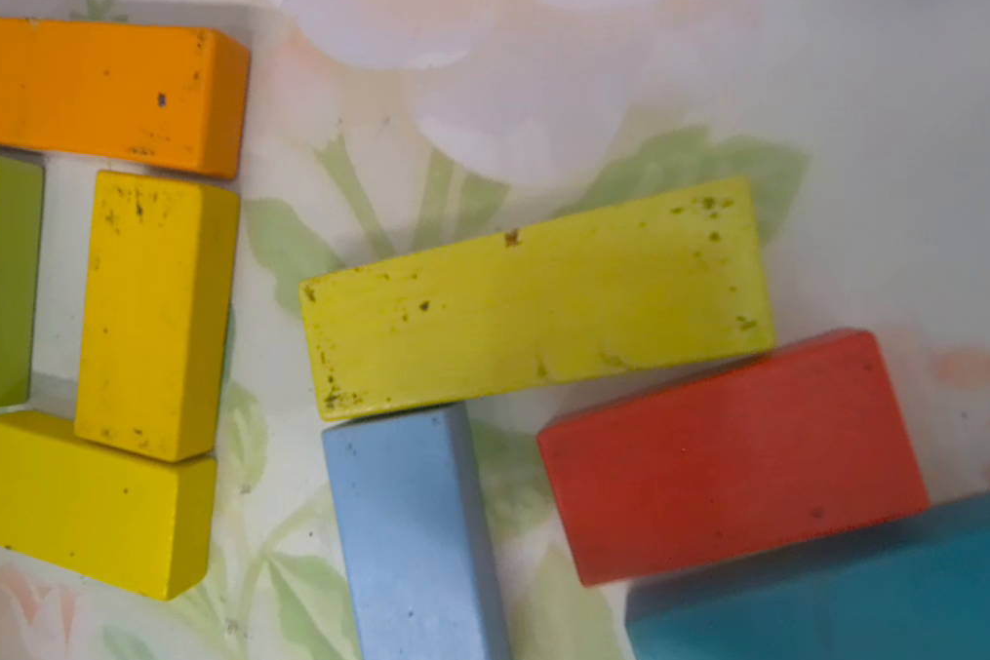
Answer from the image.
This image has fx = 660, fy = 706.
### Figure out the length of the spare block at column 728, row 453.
0.059 m

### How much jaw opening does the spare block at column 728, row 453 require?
0.031 m

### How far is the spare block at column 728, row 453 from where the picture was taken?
0.116 m

